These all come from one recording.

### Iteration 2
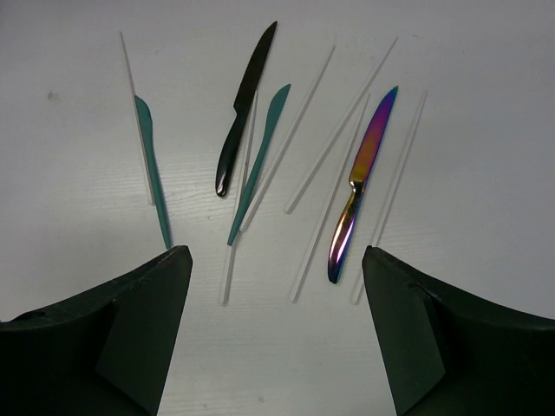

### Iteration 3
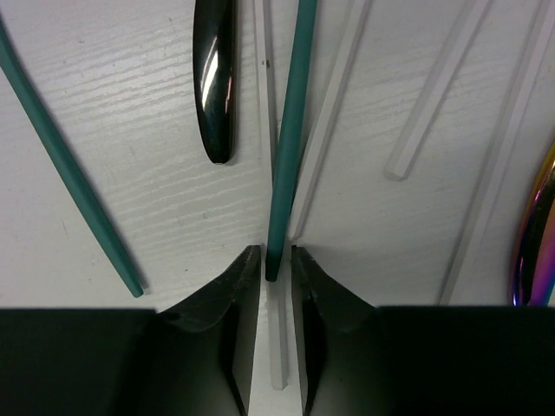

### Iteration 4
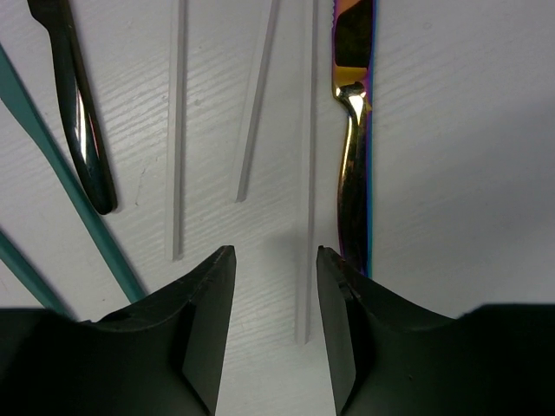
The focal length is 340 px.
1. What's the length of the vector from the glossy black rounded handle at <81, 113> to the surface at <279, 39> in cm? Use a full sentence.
Going straight from the glossy black rounded handle at <81, 113> to the surface at <279, 39> covers 10.7 cm.
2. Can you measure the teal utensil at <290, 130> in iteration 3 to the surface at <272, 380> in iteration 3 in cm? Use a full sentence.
The 3D distance between the teal utensil at <290, 130> in iteration 3 and the surface at <272, 380> in iteration 3 comes to 11.8 cm.
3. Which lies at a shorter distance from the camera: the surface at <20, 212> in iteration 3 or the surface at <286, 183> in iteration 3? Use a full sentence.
Between the surface at <286, 183> in iteration 3 and the surface at <20, 212> in iteration 3, the nearer to the camera turns out to be the surface at <286, 183> in iteration 3.
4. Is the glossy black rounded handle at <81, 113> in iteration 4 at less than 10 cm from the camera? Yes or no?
no
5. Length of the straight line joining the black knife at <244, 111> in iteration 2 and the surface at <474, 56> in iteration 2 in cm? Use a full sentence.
The vector from the black knife at <244, 111> in iteration 2 to the surface at <474, 56> in iteration 2 has a length of 25.1 cm.
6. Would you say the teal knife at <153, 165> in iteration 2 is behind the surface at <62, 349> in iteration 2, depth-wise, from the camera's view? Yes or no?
yes
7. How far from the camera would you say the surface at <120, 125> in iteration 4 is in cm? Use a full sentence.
The image puts the surface at <120, 125> in iteration 4 at a depth of 17.6 cm.
